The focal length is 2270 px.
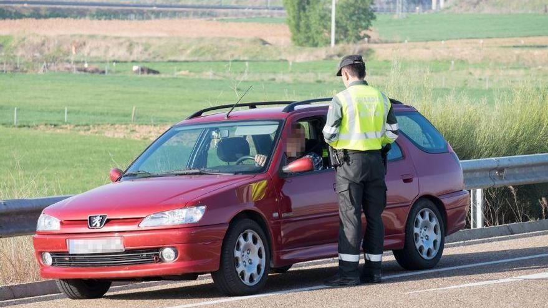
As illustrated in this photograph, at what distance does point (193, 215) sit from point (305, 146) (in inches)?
123

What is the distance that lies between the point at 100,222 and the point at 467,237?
31.7 ft

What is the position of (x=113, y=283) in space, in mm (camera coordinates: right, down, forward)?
(-1377, 1112, 19547)

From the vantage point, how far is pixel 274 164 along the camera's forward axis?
60.6 ft

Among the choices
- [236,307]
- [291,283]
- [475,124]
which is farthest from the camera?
[475,124]

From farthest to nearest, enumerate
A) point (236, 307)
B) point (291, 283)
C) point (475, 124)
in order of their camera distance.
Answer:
point (475, 124) → point (291, 283) → point (236, 307)

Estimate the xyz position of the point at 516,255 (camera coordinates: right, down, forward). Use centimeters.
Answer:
(234, 98, 2195)

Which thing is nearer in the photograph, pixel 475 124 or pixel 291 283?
pixel 291 283

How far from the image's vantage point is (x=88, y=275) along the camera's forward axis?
669 inches

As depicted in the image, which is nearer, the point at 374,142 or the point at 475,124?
the point at 374,142

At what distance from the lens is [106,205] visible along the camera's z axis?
17.1m

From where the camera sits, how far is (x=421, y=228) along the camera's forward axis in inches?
826

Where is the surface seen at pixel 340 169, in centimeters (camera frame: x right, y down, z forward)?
(55, 13, 1862)

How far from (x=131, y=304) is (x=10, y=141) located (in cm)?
5632

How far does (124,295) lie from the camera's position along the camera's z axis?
18.4 metres

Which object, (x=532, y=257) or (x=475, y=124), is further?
(x=475, y=124)

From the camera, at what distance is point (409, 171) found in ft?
68.4

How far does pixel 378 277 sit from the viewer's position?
61.7 feet

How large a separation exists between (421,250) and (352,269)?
2526 mm

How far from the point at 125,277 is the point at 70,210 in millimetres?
803

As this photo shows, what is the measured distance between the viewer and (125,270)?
1678 cm

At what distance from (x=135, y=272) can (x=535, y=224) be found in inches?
456

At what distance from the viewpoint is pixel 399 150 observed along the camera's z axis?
20984 millimetres
